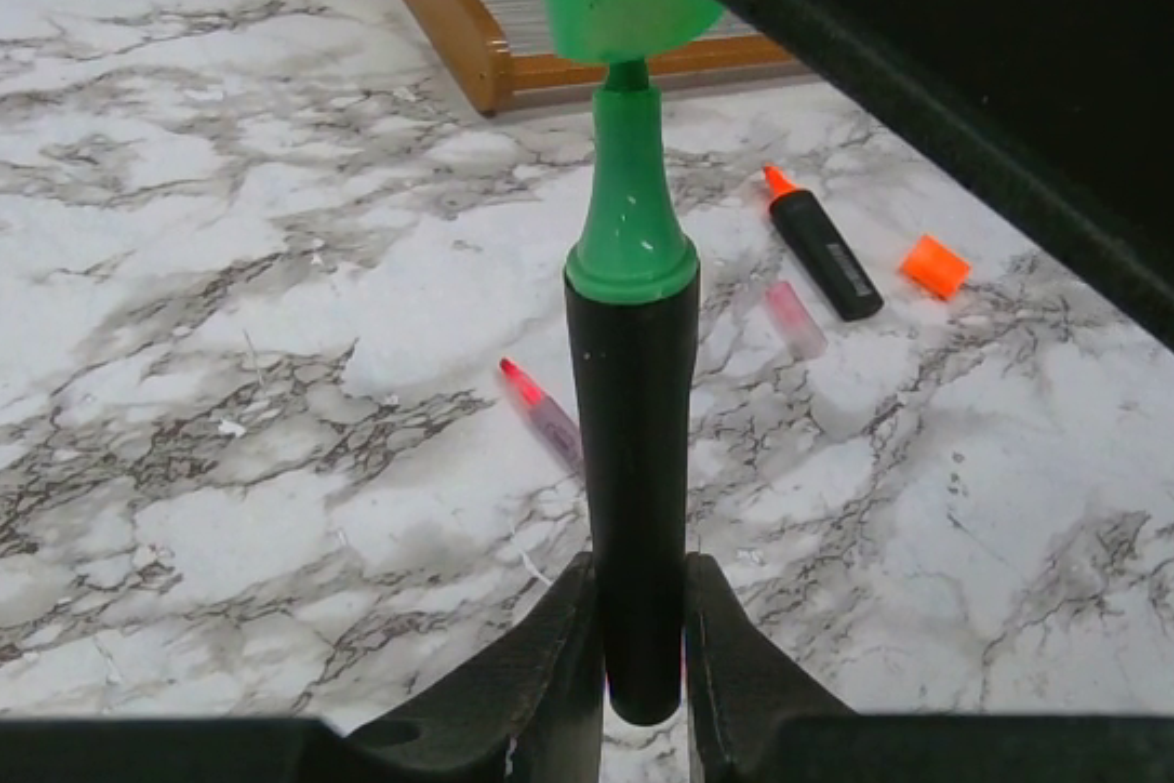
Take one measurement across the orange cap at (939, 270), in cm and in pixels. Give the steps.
Real size ≈ 2.9 cm
Opposite edges: (913, 251), (958, 284)
Size in pixels = sqrt((958 - 913)^2 + (284 - 251)^2) = 56 px
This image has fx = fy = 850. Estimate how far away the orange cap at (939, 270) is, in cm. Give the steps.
Depth = focal length * real size / size in pixels = 850 * 2.9 / 56 = 44.0 cm
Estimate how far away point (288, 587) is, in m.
0.273
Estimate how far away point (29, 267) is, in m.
0.306
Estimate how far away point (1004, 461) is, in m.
0.394
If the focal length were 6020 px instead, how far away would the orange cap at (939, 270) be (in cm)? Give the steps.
Depth = focal length * real size / size in pixels = 6020 * 2.9 / 56 = 311.8 cm
